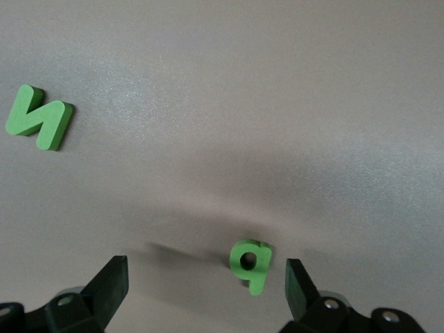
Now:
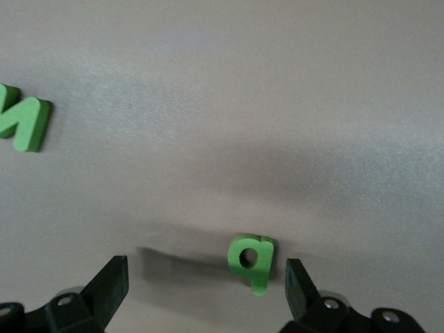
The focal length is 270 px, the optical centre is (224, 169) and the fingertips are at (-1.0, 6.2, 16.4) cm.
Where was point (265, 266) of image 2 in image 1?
[263, 268]
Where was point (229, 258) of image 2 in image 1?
[230, 261]
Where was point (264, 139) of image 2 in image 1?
[265, 148]
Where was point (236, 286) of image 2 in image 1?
[234, 285]
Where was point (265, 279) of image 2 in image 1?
[262, 280]
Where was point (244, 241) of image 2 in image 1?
[245, 246]
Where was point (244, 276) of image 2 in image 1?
[243, 277]
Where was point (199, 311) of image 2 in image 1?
[198, 307]
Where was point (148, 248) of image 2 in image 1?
[154, 246]
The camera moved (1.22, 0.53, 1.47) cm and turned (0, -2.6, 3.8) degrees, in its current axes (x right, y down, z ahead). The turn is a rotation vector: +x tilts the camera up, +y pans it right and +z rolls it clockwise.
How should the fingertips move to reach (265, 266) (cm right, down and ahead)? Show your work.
Same point in image 1: (263, 268)
Lens distortion: small
Without the rotation = (263, 268) rotated by (0, 2.6, -3.8) degrees = (282, 266)
Disparity in x = 282 - 265 = 17 px
Pixels from centre = 282 - 224 = 58 px
Depth = (focal length · move right - pixels from centre · move ahead) / disparity = (270 · 1.22 - 58 · 1.47) / 17 = (329.4 - 85.26) / 17 = 244.14 / 17 = 14.4 cm
Right of the camera = (x - centre x) · depth / focal length = (265 - 224) · 14.4 / 270 = 2.2 cm
Down from the camera = (y - centre y) · depth / focal length = (266 - 169) · 14.4 / 270 = 5.2 cm
Offset = (right, down, depth) - fingertips = (2.2, 5.2, 14.4) - (-1.0, 6.2, 16.4) = (3.2, -1.0, -2.0) cm
Would the fingertips close on that exact spot? maybe
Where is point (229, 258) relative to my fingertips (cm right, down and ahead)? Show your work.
Same point in image 1: (230, 261)
Lens distortion: small
Without the rotation = (230, 261) rotated by (0, 2.6, -3.8) degrees = (248, 260)
Disparity in x = 248 - 229 = 19 px
Pixels from centre = 248 - 224 = 24 px
Depth = (focal length · move right - pixels from centre · move ahead) / disparity = (270 · 1.22 - 24 · 1.47) / 19 = (329.4 - 35.28) / 19 = 294.12 / 19 = 15.5 cm
Right of the camera = (x - centre x) · depth / focal length = (229 - 224) · 15.5 / 270 = 0.3 cm
Down from the camera = (y - centre y) · depth / focal length = (258 - 169) · 15.5 / 270 = 5.1 cm
Offset = (right, down, depth) - fingertips = (0.3, 5.1, 15.5) - (-1.0, 6.2, 16.4) = (1.3, -1.1, -0.9) cm
Would the fingertips close on that exact spot? maybe
